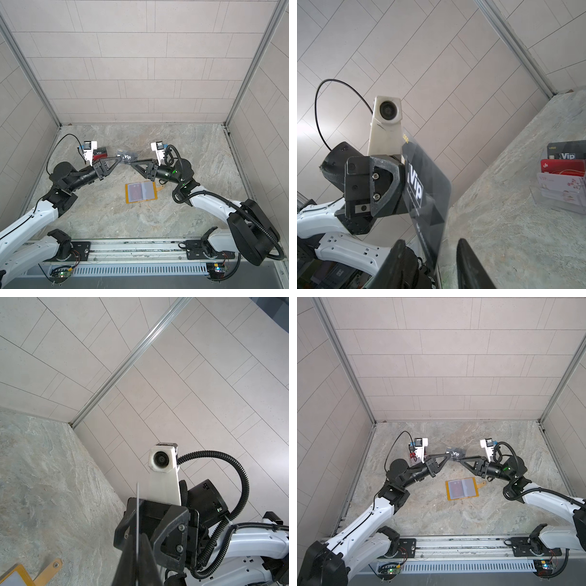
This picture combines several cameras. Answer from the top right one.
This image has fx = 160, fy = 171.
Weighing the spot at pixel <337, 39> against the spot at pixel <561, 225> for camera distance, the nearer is the spot at pixel <561, 225>.
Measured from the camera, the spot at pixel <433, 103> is 69.2 cm away.
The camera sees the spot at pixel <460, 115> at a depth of 71.3 cm.
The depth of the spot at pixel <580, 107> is 53.3 cm.
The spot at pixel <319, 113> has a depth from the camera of 62.1 cm.
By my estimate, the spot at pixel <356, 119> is 64.8 cm from the camera.
